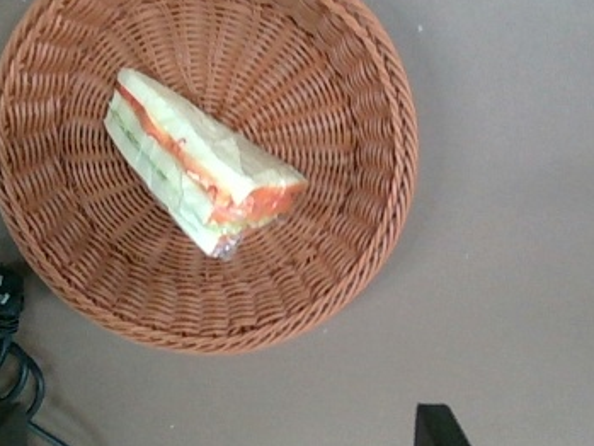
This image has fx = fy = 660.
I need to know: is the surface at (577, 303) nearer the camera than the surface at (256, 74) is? No
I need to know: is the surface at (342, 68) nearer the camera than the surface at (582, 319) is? Yes
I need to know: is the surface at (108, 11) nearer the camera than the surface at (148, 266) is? Yes
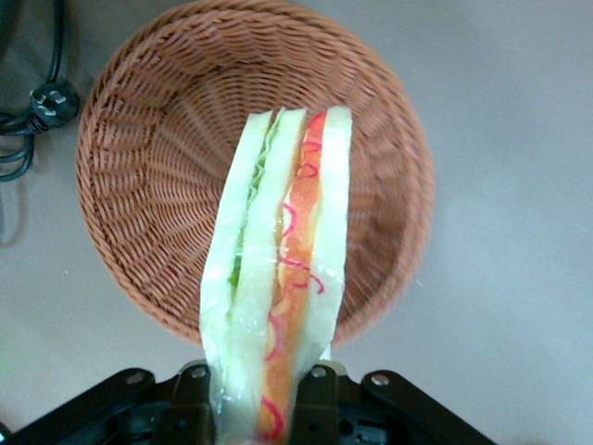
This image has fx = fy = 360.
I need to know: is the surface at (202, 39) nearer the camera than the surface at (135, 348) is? Yes
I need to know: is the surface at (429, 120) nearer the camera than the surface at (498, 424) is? Yes
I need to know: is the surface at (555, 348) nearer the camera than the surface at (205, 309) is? No
